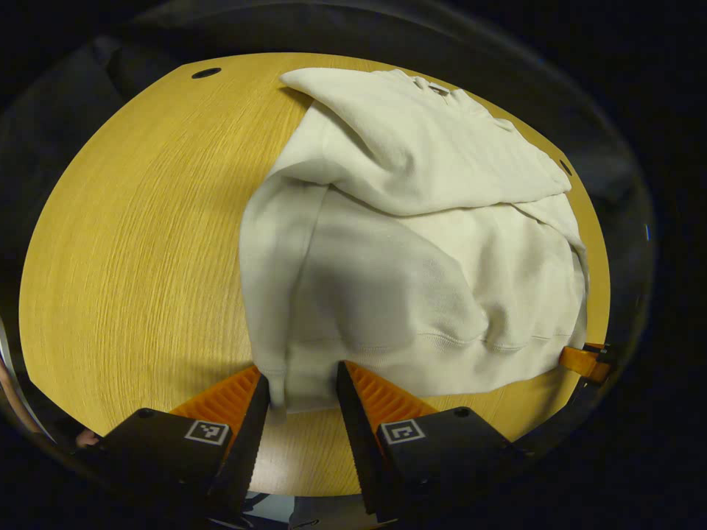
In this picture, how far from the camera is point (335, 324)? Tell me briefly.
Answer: In camera coordinates, point (335, 324) has a depth of 14.7 cm.
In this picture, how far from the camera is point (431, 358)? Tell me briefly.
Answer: In camera coordinates, point (431, 358) has a depth of 15.9 cm.
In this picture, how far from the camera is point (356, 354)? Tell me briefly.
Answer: In camera coordinates, point (356, 354) has a depth of 14.5 cm.
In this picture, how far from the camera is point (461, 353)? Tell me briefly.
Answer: In camera coordinates, point (461, 353) has a depth of 16.4 cm.
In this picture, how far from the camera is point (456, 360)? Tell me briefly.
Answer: In camera coordinates, point (456, 360) has a depth of 16.2 cm.
